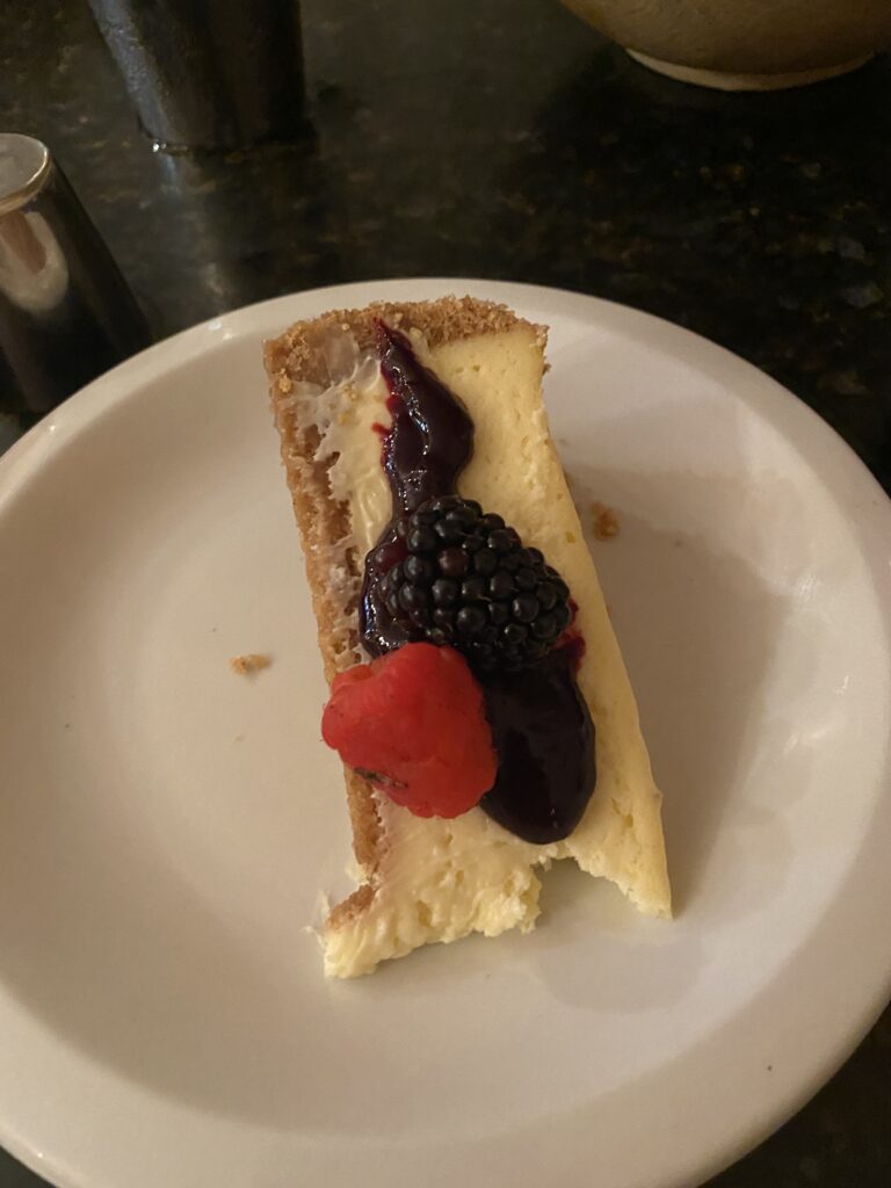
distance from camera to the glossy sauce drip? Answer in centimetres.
approximately 20cm
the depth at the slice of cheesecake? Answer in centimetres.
approximately 23cm
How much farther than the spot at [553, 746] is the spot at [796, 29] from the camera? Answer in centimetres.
approximately 7cm
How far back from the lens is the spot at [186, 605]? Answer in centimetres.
approximately 25cm
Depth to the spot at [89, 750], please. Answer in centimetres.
approximately 23cm
